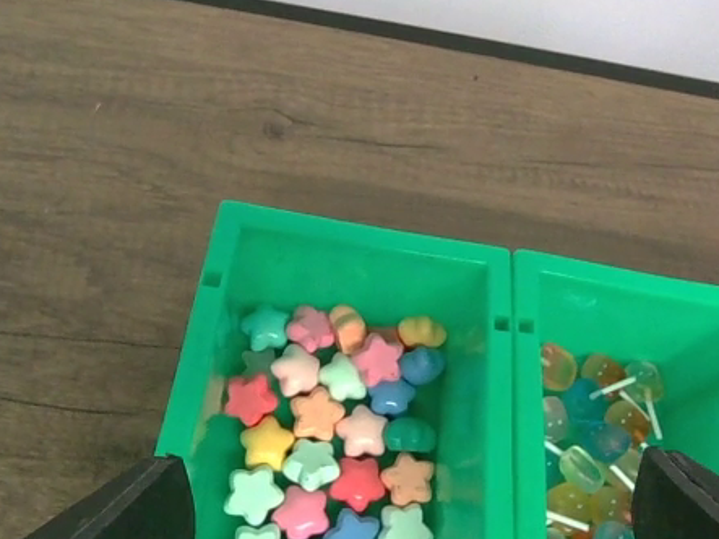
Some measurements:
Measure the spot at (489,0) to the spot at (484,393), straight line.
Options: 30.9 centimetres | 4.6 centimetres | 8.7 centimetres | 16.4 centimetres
30.9 centimetres
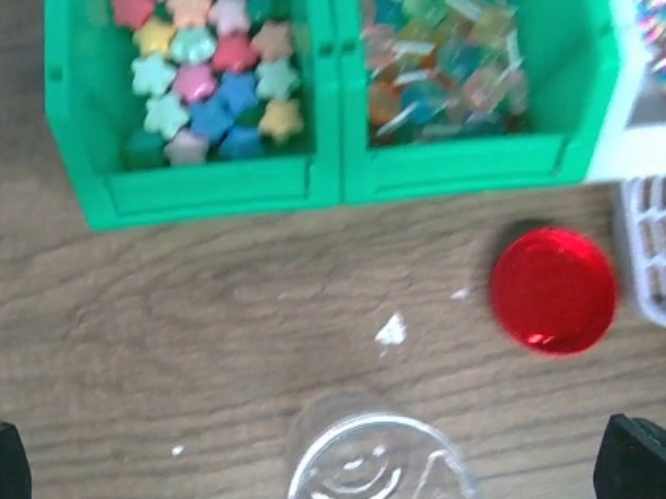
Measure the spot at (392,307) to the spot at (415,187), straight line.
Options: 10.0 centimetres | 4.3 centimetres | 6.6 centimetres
6.6 centimetres
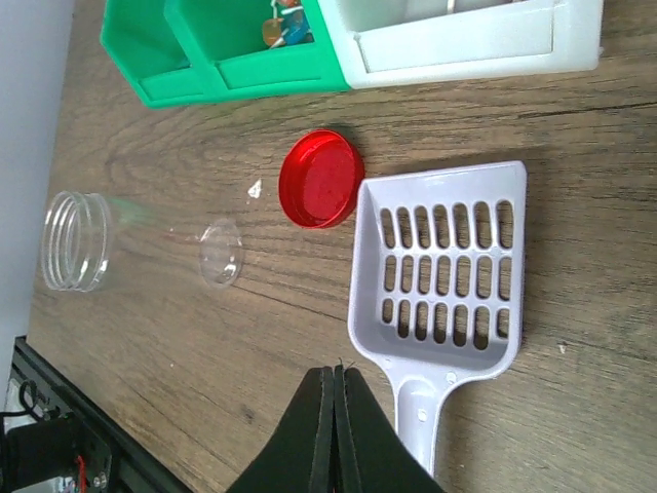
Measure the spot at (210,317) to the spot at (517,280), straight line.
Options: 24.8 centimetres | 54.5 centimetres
24.8 centimetres
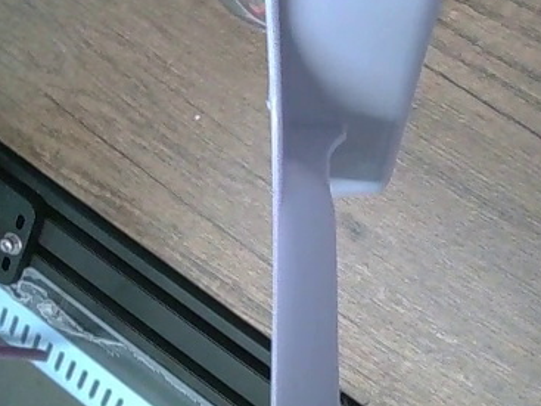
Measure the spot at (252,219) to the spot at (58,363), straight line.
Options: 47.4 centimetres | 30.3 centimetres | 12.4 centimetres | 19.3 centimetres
19.3 centimetres
